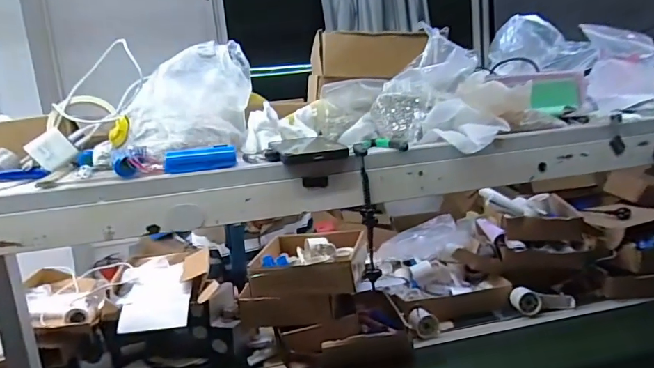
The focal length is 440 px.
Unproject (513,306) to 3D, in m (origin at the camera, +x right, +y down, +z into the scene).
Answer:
(0.459, 0.301, 1.089)

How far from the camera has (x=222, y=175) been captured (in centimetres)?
47.1

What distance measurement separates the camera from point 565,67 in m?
0.796

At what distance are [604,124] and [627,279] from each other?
75.4 cm

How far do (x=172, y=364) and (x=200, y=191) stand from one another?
0.723 meters

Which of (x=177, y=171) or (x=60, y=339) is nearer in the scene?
(x=177, y=171)

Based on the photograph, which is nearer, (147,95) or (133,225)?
(133,225)

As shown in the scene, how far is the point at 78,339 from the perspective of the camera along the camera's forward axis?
104.0 centimetres

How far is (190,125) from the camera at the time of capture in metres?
0.541

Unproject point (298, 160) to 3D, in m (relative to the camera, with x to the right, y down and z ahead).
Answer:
(-0.029, -0.024, 0.460)

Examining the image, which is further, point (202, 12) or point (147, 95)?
point (202, 12)

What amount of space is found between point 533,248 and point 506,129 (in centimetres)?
77.9

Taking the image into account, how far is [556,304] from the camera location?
1141 mm

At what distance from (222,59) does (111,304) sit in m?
0.640

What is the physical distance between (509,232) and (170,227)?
0.993m

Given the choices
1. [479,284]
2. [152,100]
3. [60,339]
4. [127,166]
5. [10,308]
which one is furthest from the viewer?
[479,284]

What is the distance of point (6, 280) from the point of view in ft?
2.662

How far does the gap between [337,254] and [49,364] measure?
25.03 inches

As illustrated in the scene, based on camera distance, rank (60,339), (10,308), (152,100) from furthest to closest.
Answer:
1. (60,339)
2. (10,308)
3. (152,100)

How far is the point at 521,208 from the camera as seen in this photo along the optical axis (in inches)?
46.02

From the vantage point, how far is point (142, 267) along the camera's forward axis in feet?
3.497

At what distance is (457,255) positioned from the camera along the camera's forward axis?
47.27 inches

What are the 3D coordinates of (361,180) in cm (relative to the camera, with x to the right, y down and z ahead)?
(3.8, -0.3, 49.3)
